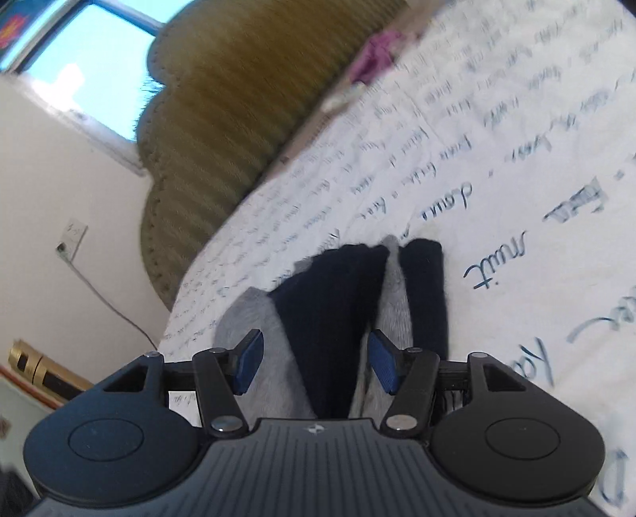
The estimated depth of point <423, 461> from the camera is 4.4 centimeters.
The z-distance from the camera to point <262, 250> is 47.0 centimeters.
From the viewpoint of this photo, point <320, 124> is 87.0 centimeters away.
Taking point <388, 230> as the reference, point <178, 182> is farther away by 71.9 centimeters.
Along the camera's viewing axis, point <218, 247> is 74.2 centimeters out.
